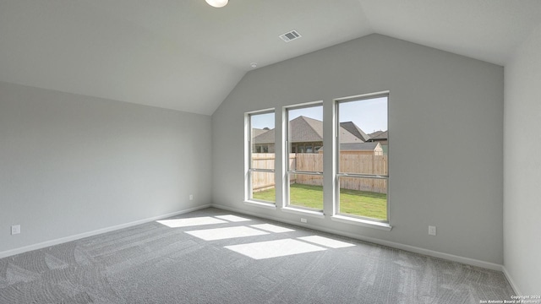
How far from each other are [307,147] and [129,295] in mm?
3306

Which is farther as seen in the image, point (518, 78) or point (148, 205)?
point (148, 205)

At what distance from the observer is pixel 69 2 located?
2.47 m

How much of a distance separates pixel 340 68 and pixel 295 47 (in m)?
0.84

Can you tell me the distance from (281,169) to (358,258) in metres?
2.09

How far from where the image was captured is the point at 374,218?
350cm

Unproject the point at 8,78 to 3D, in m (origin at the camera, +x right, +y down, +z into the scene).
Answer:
(-3.53, -0.99, 2.92)

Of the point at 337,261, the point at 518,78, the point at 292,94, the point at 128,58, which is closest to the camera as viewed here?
the point at 518,78

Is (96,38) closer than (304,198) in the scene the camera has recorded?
Yes

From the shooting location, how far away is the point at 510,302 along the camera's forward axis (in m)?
2.03

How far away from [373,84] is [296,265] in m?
2.85

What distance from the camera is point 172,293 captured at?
2217mm

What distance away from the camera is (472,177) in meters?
2.69

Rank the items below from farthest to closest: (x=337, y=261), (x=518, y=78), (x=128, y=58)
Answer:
(x=128, y=58) > (x=337, y=261) > (x=518, y=78)

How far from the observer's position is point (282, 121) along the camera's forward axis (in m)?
4.39

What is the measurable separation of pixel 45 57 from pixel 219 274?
3.65 meters

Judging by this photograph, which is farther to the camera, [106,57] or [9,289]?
[106,57]

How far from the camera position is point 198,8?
8.73 ft

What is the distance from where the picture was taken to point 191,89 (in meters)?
4.58

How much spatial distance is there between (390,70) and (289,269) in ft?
10.2

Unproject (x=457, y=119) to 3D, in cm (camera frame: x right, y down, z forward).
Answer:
(238, -41, 277)

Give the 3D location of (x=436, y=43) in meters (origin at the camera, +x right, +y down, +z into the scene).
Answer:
(2.07, -1.35, 2.71)

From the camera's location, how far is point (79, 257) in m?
2.93
